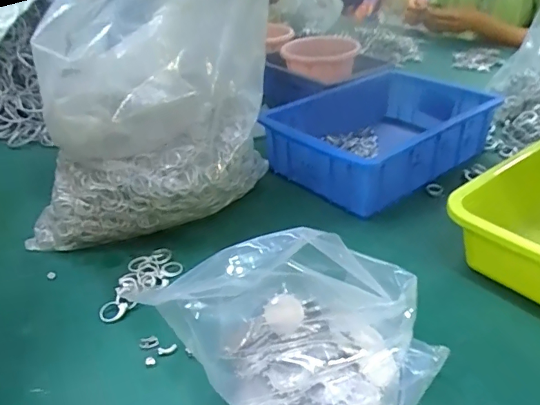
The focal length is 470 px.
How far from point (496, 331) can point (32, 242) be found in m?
0.477

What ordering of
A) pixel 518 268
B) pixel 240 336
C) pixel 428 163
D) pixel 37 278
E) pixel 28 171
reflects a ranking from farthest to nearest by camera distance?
1. pixel 28 171
2. pixel 428 163
3. pixel 37 278
4. pixel 518 268
5. pixel 240 336

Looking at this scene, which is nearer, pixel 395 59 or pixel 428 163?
pixel 428 163

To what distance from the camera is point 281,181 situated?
64.9 centimetres

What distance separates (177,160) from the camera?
0.471m

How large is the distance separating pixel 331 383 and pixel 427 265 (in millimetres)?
214

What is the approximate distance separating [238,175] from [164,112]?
114 millimetres

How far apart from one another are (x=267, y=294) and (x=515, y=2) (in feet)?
3.893

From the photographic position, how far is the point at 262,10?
0.547 m

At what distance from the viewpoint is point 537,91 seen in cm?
75.2

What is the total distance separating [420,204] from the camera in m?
0.598

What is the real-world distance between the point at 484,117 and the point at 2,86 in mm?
714

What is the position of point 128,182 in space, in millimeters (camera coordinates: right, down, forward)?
(-138, -20, 461)

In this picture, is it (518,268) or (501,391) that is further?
(518,268)

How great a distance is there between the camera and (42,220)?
51.8 cm

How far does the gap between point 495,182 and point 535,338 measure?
164mm

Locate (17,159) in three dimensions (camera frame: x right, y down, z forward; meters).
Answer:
(-0.386, -0.066, 0.724)

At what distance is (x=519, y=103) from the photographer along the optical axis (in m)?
0.762

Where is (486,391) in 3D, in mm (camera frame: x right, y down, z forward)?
(166, 145, 363)

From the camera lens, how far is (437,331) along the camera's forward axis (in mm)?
398

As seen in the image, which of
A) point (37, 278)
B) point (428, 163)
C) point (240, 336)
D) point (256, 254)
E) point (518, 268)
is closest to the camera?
point (256, 254)

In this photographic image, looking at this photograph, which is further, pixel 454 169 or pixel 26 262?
pixel 454 169

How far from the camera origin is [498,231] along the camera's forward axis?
424 mm
